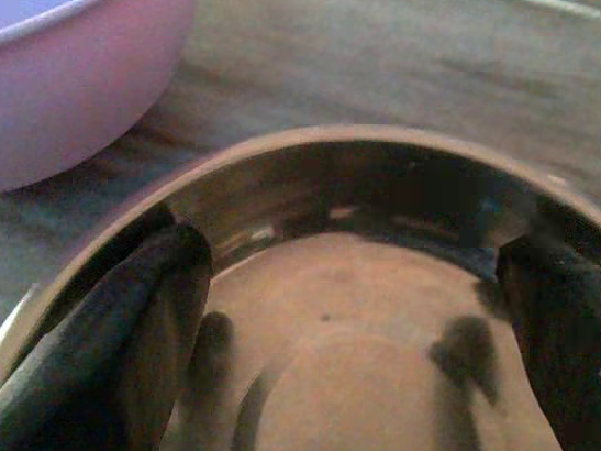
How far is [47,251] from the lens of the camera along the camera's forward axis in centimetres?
11.5

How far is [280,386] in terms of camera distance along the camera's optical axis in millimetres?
101

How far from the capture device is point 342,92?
0.488 feet

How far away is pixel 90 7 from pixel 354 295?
87 millimetres

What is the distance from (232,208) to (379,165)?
0.039m

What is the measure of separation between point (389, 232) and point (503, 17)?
0.116 meters

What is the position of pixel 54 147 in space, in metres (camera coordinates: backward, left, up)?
(-0.117, 0.064, 0.020)

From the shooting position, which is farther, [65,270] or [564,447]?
[65,270]

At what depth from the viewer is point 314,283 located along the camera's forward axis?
4.46 inches

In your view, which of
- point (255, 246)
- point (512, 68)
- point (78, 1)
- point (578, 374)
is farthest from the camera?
point (512, 68)

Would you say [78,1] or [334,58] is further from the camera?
[334,58]

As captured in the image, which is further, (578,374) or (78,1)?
(78,1)

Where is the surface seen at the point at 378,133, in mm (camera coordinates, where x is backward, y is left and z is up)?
(-118, -21, 25)

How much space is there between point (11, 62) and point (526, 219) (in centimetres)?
11.8

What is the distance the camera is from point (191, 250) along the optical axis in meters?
0.088

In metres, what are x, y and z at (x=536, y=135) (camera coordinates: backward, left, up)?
(-0.135, -0.074, 0.028)

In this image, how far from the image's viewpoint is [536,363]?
0.079 meters

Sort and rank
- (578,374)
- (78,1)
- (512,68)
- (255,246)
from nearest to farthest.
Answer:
1. (578,374)
2. (78,1)
3. (255,246)
4. (512,68)

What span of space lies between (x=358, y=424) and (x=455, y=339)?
0.031 metres

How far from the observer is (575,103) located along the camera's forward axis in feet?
0.469

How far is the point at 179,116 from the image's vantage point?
0.142 m

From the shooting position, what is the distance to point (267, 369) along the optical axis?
0.340ft

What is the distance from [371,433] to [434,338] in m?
0.027
